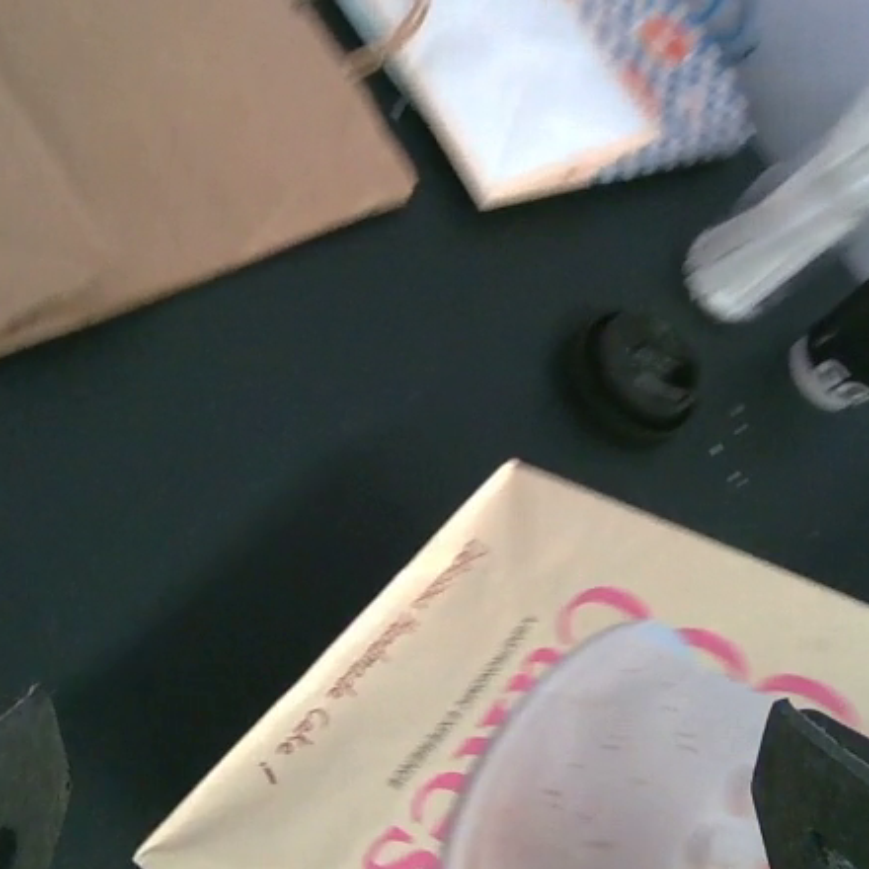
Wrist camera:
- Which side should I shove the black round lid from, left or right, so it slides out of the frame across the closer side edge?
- Left
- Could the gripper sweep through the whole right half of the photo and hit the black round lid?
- Yes
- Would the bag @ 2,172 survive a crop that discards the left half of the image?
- No
